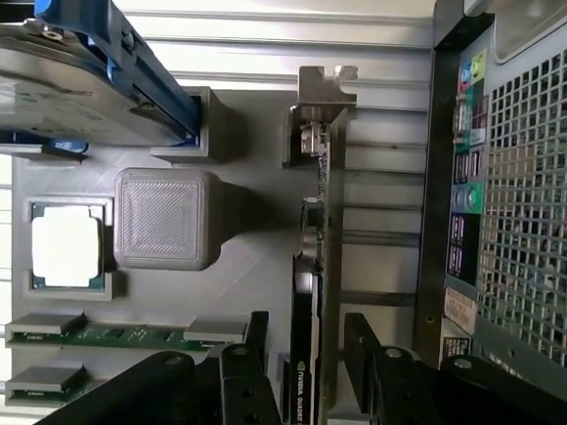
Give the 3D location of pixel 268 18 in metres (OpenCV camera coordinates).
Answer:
(-0.010, -0.128, 0.253)

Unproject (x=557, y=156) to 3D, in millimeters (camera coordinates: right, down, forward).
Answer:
(100, -20, 140)

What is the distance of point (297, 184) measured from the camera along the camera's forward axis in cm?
24.7

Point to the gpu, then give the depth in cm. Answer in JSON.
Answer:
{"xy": [305, 292], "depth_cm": 17.3}

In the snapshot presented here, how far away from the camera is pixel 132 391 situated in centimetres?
8.5

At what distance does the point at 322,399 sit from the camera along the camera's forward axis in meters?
0.17

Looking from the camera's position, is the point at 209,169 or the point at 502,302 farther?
the point at 209,169

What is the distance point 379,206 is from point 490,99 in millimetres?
89

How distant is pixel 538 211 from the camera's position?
0.15 metres

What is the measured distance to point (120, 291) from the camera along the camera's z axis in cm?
25.1

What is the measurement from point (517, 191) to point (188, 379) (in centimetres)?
15.2

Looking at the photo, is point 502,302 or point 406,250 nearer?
point 502,302

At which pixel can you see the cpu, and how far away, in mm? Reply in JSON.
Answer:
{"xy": [65, 247], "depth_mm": 236}

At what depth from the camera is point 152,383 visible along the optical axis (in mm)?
89

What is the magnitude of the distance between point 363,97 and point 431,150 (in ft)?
0.19

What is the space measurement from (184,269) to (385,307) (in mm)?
179

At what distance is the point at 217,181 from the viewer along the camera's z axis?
11.7 cm

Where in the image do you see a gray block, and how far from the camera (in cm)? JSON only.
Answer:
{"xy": [162, 220], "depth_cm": 10.6}

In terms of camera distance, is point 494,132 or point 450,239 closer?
point 494,132

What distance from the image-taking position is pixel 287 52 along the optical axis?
253mm
